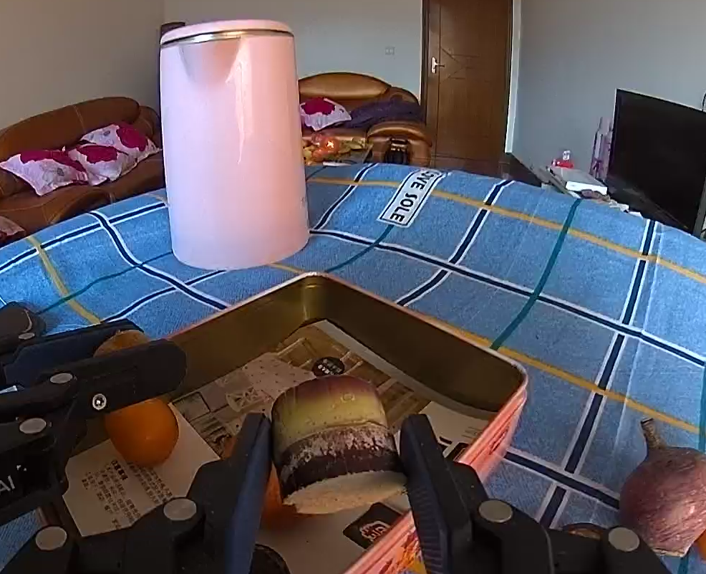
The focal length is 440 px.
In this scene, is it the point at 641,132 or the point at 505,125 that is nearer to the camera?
the point at 641,132

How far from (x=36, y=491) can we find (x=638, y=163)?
2.060 meters

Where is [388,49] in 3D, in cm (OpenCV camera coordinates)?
(35.4, -224.9, 373.9)

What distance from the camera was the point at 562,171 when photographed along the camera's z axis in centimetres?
203.6

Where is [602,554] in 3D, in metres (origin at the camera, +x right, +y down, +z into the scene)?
(0.047, 0.048, 0.060)

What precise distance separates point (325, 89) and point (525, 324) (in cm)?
369.6

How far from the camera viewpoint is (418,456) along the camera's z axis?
96 millimetres

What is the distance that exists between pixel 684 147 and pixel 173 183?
1.646 meters

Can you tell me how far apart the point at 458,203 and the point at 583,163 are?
258.5 centimetres

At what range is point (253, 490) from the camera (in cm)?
9.0

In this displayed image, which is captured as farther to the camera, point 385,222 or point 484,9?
point 484,9

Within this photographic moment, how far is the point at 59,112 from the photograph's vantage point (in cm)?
224.5

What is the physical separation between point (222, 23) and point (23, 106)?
2977 millimetres

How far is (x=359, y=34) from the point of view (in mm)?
3672

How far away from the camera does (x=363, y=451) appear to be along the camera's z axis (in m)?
0.100

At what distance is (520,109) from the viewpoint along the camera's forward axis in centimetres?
378.4

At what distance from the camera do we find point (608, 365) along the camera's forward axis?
25.8cm

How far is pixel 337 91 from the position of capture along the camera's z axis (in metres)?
3.533

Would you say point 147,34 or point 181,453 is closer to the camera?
point 181,453

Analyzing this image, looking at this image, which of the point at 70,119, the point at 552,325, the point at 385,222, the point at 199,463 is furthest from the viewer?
the point at 70,119

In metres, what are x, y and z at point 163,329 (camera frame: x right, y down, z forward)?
(-0.132, 0.028, 0.287)

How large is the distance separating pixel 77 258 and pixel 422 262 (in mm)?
324

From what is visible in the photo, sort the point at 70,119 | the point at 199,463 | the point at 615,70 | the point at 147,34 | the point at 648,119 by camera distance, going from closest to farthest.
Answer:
the point at 199,463 → the point at 648,119 → the point at 615,70 → the point at 70,119 → the point at 147,34
